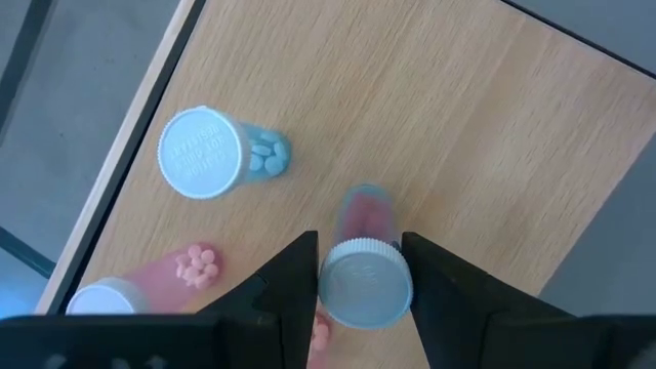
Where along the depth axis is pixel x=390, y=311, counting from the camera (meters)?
0.089 m
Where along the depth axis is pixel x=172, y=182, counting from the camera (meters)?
0.096 m
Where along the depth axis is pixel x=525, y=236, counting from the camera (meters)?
0.143 m
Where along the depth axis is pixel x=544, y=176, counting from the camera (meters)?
0.140 m
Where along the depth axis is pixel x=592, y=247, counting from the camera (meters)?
0.180 m
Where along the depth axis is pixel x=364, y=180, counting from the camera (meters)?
0.150 m
